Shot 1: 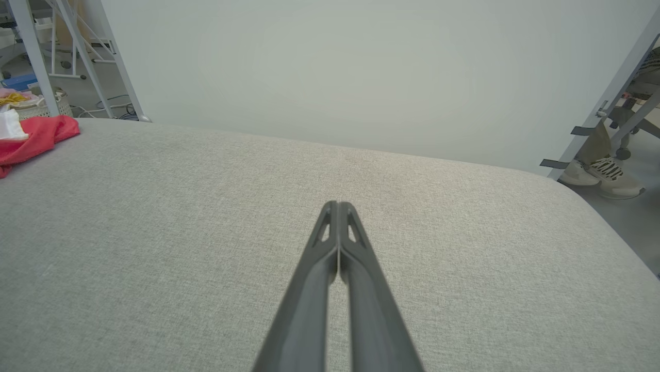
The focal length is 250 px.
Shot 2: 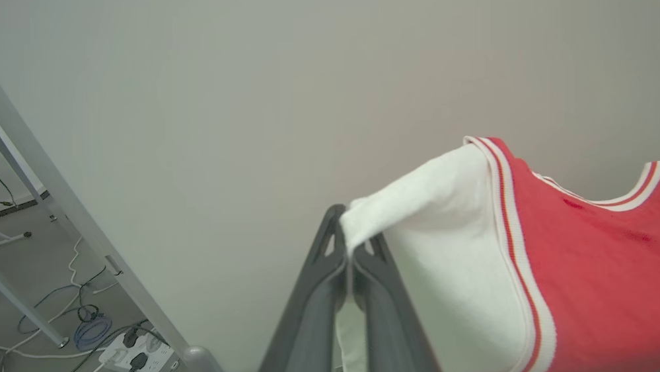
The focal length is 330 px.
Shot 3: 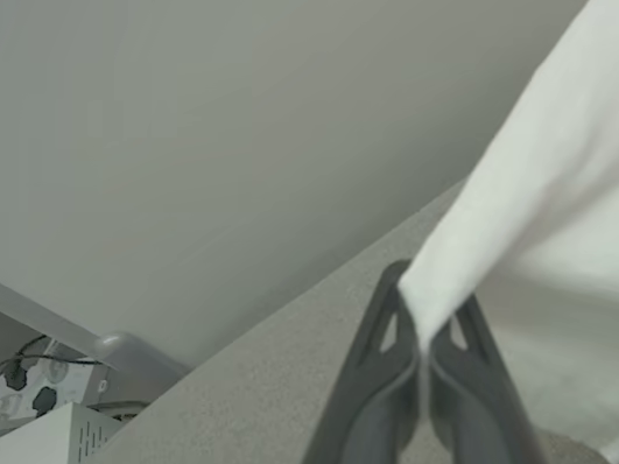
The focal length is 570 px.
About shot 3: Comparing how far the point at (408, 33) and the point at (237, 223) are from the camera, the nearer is the point at (408, 33).
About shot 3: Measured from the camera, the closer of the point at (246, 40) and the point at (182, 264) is the point at (246, 40).
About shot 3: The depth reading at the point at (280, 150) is 57 cm.
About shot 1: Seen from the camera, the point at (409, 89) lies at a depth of 58 cm.
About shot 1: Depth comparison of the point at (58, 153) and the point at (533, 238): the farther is the point at (58, 153).
